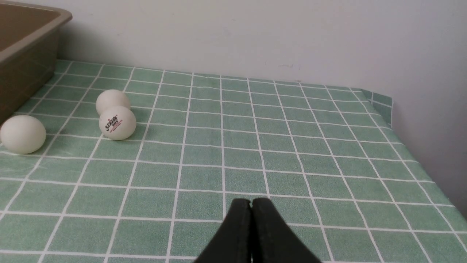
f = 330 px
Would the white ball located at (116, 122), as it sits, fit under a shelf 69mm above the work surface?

yes

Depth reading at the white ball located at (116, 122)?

The camera's distance to the white ball located at (116, 122) comes out to 367mm.

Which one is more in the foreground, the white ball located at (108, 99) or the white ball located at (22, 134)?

Of the white ball located at (22, 134) and the white ball located at (108, 99), the one nearer the lens is the white ball located at (22, 134).

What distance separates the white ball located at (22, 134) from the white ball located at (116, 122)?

A string stretched from the white ball located at (22, 134) to the white ball located at (116, 122) would measure 88mm.

